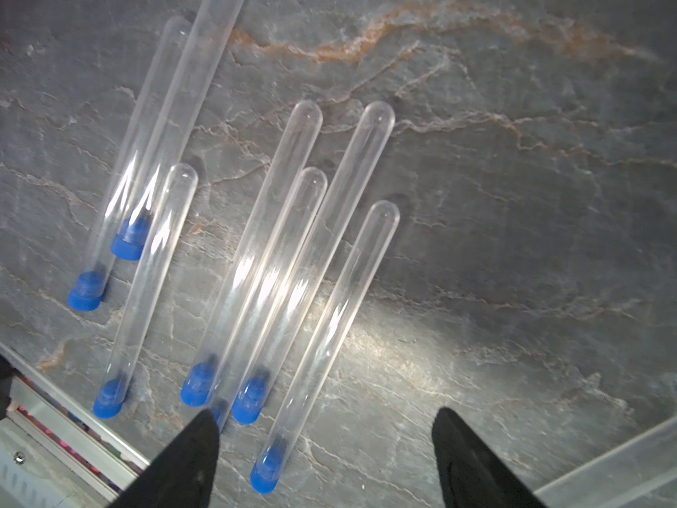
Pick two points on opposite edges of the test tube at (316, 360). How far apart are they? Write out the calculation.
Actual span ≈ 17.4 cm
Edge pixels: (256, 490), (390, 203)
Span in pixels = √((390 − 256)² + (490 − 203)²) = 317 px
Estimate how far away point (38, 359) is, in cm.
21.6
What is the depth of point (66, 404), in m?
0.220
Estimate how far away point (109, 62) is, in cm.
15.7
